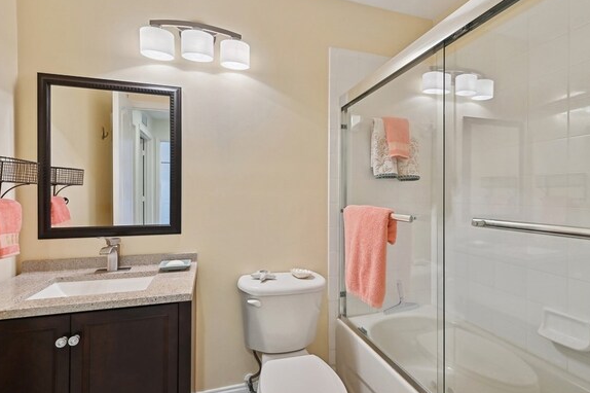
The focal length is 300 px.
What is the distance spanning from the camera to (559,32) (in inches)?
49.5

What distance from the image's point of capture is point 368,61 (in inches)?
79.3

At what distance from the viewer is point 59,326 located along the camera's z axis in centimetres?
105

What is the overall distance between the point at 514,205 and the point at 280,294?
3.98 ft

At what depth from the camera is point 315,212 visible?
190 cm

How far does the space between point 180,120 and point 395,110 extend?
1.18 meters

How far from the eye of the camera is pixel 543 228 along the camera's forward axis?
110 centimetres

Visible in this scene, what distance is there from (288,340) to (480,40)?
1.65m

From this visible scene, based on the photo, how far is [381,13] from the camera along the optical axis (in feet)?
6.77

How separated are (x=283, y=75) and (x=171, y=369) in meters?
1.63

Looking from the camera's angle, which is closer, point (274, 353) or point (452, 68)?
point (452, 68)

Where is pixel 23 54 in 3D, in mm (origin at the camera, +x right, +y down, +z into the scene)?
(-1352, -706, 1411)

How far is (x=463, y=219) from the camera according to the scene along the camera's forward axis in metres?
1.52

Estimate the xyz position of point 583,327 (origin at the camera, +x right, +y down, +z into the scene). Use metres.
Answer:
(1.22, 0.56, 1.31)

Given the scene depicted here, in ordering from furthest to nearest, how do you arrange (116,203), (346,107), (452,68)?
(346,107), (116,203), (452,68)

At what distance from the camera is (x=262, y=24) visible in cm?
178

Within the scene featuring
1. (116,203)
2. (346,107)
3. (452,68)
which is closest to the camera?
(452,68)

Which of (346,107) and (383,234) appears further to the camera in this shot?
(346,107)

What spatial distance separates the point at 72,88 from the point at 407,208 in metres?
1.83

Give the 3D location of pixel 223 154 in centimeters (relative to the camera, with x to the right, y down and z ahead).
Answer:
(-42, -24, 171)

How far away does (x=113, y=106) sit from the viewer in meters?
1.55

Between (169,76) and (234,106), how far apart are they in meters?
0.39
